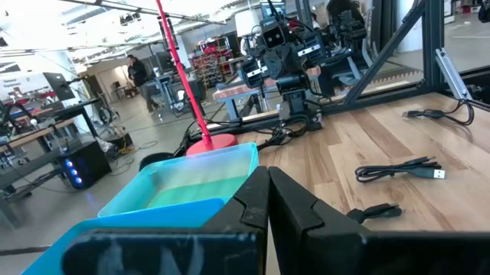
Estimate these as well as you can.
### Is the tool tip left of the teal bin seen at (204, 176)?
Nope.

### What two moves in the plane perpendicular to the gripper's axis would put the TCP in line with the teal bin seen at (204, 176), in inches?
left 4; down 8

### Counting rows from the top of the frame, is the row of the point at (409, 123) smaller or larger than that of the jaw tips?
Smaller.

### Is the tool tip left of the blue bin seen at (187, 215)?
Nope.

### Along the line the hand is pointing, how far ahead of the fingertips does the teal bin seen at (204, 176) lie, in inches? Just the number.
15

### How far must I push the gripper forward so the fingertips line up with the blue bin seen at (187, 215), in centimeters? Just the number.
19

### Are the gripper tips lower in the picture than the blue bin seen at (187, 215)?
Nope.

